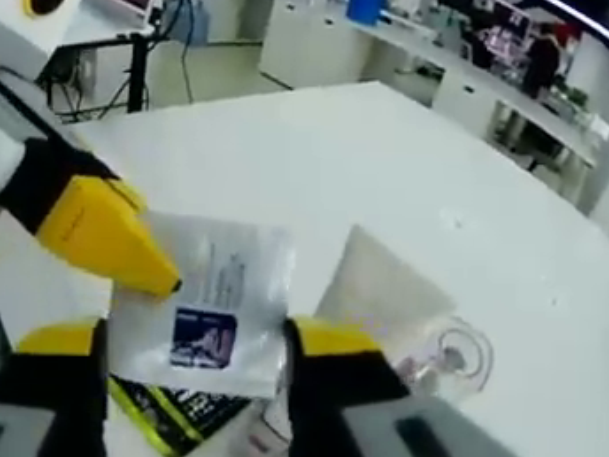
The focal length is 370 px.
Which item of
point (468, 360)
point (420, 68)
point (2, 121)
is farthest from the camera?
point (420, 68)

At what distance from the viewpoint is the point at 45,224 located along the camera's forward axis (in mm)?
94

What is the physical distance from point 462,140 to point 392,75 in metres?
2.773

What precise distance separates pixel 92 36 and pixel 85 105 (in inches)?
62.80

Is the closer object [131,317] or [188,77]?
[131,317]

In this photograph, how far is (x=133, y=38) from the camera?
1.541 ft

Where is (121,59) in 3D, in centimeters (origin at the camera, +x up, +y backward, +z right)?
(91.2, -168.6, -97.2)

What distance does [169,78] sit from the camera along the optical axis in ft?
7.986

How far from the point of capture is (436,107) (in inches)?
87.31

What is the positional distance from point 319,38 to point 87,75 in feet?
5.582

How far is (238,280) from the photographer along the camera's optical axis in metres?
0.128

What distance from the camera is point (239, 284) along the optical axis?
0.128 meters

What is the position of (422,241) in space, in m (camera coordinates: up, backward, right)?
(-0.024, -0.516, 0.169)

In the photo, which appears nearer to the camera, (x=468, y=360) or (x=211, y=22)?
(x=468, y=360)

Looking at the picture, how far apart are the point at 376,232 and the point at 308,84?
251.8 centimetres

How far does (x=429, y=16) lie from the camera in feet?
13.703

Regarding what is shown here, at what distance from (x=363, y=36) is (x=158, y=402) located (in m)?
2.863

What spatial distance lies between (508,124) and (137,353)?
10.991ft

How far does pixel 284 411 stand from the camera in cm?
17.7

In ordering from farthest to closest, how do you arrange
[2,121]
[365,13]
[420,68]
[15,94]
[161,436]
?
1. [420,68]
2. [365,13]
3. [161,436]
4. [15,94]
5. [2,121]

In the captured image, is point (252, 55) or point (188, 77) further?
point (252, 55)

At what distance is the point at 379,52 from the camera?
2929 millimetres

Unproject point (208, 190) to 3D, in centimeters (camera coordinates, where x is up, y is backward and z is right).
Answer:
(4.7, -44.9, -11.9)
